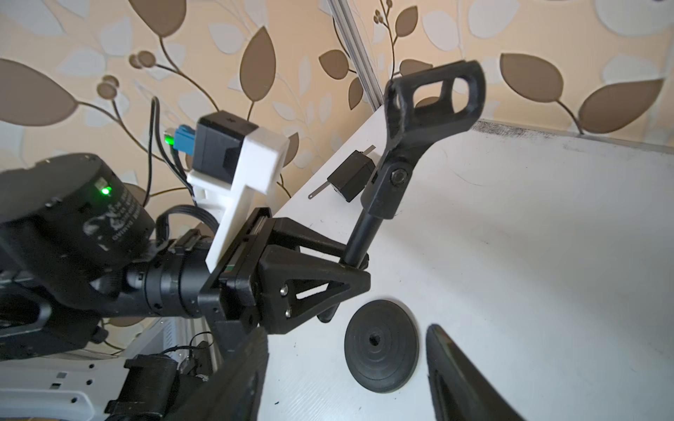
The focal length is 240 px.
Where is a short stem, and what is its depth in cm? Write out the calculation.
Pixel: (558, 101)
Edges: (558, 99), (584, 133)
Size in the image = √((584 - 558)² + (133 - 99)²) = 43 px
Physical size ≈ 6.8 cm
Depth = focal length × physical size / size in the image = 240 × 6.8 / 43 = 38.0 cm
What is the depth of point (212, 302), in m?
0.146
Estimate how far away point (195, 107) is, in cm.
53.5
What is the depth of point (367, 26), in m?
0.586
